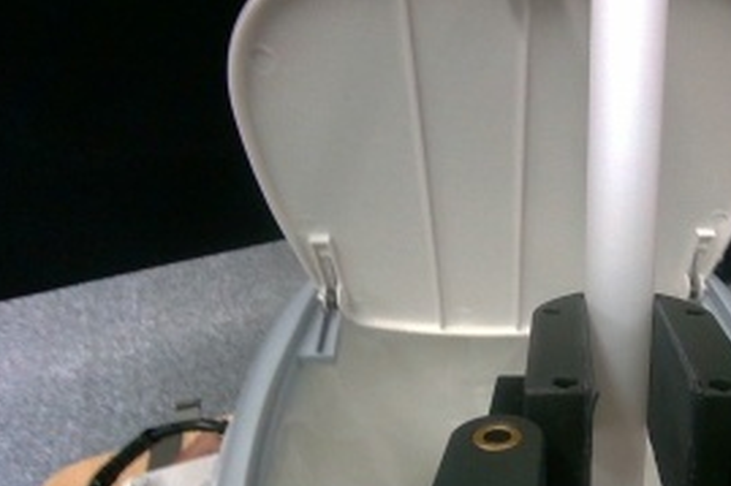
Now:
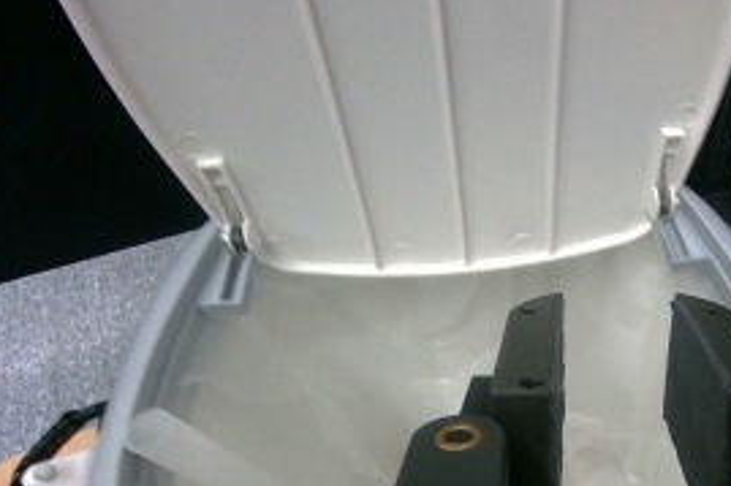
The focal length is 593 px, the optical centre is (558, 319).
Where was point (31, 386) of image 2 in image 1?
[65, 390]
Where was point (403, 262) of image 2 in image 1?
[464, 324]
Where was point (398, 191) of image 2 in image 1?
[468, 267]
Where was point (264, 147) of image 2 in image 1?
[365, 229]
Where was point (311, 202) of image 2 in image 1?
[394, 272]
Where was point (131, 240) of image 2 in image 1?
[173, 257]
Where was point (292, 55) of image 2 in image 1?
[400, 163]
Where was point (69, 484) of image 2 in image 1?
out of view
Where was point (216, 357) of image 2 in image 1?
[306, 399]
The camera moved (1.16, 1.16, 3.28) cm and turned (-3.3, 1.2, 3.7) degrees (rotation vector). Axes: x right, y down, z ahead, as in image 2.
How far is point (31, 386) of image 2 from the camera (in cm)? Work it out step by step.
Match in image 1: (65, 390)
Lens distortion: small
Corrected for the turn = (65, 390) rotated by (3.3, -1.2, -3.7) degrees = (52, 389)
Shift in x = 52 - 31 = 21 px
Pixels from centre = 52 - 558 = -506 px
Depth = (focal length · move right - pixels from centre · move ahead) / shift = (593 · 1.16 - (-506) · 3.28) / 21 = (687.88 - (-1659.68)) / 21 = 2347.56 / 21 = 111.8 cm
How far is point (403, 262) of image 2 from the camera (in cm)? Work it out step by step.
Match in image 1: (464, 324)
Lens distortion: small
Corrected for the turn = (464, 324) rotated by (3.3, -1.2, -3.7) degrees = (451, 296)
Shift in x = 451 - 403 = 48 px
Pixels from centre = 451 - 558 = -107 px
Depth = (focal length · move right - pixels from centre · move ahead) / shift = (593 · 1.16 - (-107) · 3.28) / 48 = (687.88 - (-350.96)) / 48 = 1038.84 / 48 = 21.6 cm
